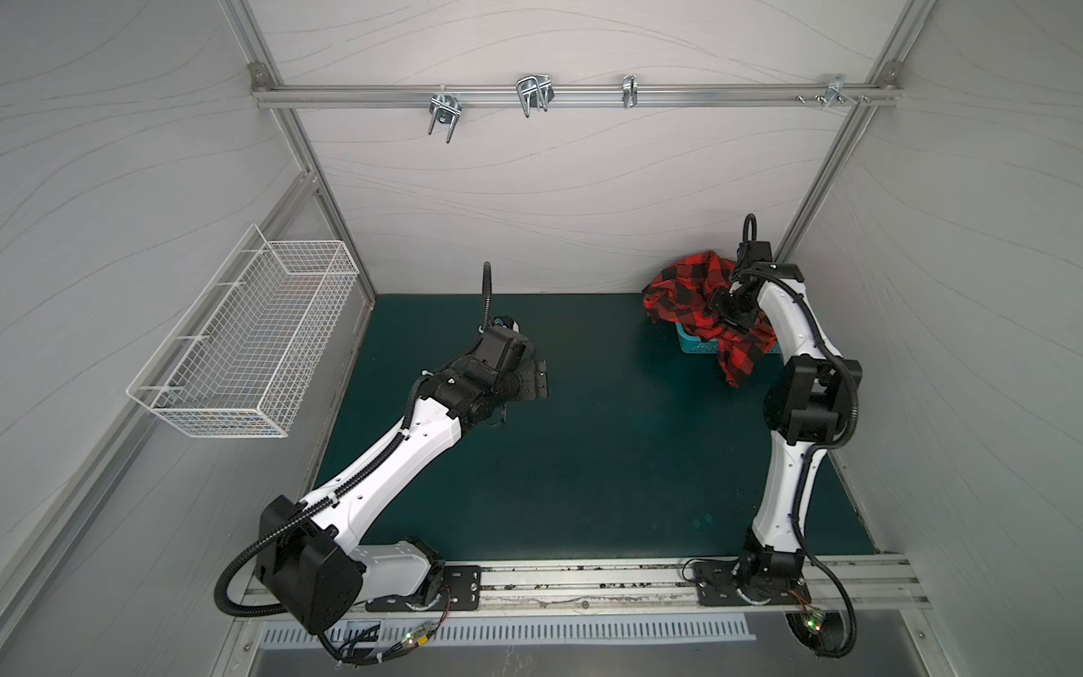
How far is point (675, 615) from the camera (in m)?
0.73
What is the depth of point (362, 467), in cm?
44.4
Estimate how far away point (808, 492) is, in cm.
62.9
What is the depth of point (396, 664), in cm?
67.3
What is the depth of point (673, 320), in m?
1.02
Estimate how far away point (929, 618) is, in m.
0.74
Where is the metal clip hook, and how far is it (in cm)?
(630, 96), 80.4 cm
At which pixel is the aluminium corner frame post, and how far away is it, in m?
(261, 74), 0.785 m
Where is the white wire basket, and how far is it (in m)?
(225, 363), 0.674 m
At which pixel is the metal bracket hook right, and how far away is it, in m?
(837, 90), 0.786 m
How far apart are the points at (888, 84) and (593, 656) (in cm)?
118.4
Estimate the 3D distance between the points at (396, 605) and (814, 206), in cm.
126.0
